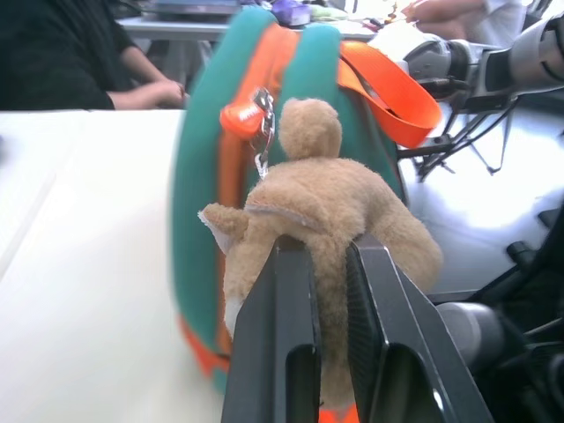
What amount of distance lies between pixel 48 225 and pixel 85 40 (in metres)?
0.732

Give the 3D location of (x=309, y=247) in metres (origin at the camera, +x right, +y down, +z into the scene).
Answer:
(0.007, 0.008, 0.085)

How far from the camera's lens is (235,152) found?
147 millimetres

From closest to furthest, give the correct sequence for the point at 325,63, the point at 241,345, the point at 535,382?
1. the point at 241,345
2. the point at 325,63
3. the point at 535,382

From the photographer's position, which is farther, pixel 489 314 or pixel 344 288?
pixel 489 314

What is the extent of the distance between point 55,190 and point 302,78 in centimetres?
42.6

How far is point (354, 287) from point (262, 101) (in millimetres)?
101

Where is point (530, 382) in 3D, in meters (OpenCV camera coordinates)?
(0.258, 0.177, 0.357)

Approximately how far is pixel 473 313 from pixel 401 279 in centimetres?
43.4

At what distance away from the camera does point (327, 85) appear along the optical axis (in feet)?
0.509

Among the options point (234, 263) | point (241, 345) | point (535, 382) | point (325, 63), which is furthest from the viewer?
point (535, 382)

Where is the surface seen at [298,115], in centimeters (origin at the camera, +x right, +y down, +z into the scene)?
(0.5, -3.1, 10.9)

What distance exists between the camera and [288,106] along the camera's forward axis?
12.0 centimetres

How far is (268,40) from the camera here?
0.177 metres

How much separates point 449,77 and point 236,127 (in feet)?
0.988

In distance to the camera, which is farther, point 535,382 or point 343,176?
point 535,382

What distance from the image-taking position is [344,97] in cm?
16.3

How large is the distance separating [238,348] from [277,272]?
1.7cm

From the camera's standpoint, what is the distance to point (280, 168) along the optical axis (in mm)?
110

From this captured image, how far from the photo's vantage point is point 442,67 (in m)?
0.340

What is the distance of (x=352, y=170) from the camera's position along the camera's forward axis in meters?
0.107

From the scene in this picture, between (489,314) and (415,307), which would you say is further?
(489,314)

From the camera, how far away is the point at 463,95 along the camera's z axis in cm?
36.0
